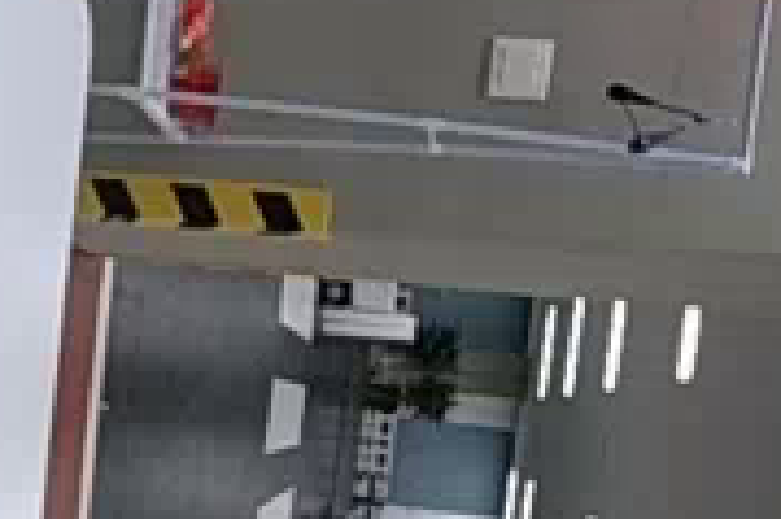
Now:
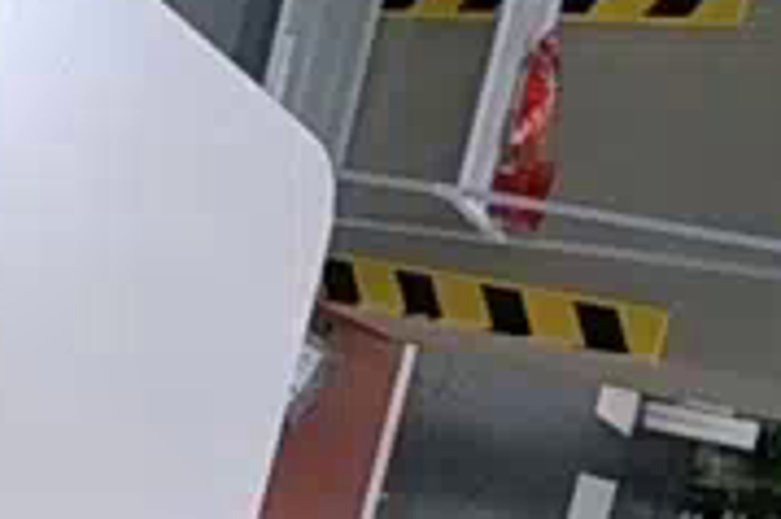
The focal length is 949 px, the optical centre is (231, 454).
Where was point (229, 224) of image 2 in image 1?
[26, 34]
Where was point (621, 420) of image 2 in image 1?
[303, 328]
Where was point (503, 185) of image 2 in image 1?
[179, 84]
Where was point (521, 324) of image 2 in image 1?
[210, 216]
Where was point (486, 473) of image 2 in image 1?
[192, 382]
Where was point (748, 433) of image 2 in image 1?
[409, 328]
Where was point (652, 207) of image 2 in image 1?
[305, 102]
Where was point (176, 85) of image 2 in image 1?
out of view
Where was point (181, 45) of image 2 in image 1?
out of view
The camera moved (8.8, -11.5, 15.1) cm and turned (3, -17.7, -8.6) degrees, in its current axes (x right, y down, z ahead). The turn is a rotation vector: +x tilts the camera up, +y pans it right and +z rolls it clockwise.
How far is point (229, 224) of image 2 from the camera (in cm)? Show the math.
In image 1: (26, 34)
Lens distortion: small
Corrected for the turn = (26, 34) rotated by (-3, 17.7, 8.6) degrees = (382, 92)
Shift in x = 382 - 229 = 153 px
Pixels from centre = 382 - 231 = 151 px
Depth = (focal length * move right - pixels from centre * move ahead) / shift = (949 * 8.8 - 151 * 15.1) / 153 = (8351.2 - 2280.1) / 153 = 6071.1 / 153 = 39.7 cm
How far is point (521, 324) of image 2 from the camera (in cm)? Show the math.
In image 1: (210, 216)
Lens distortion: small
Corrected for the turn = (210, 216) rotated by (-3, 17.7, 8.6) degrees = (543, 281)
Shift in y = 281 - 324 = -43 px
Pixels from centre = 281 - 454 = -173 px
Depth = (focal length * move down - pixels from centre * move ahead) / shift = (949 * (-11.5) - (-173) * 15.1) / (-43) = (-10913.5 - (-2612.3)) / (-43) = -8301.2 / (-43) = 193.1 cm
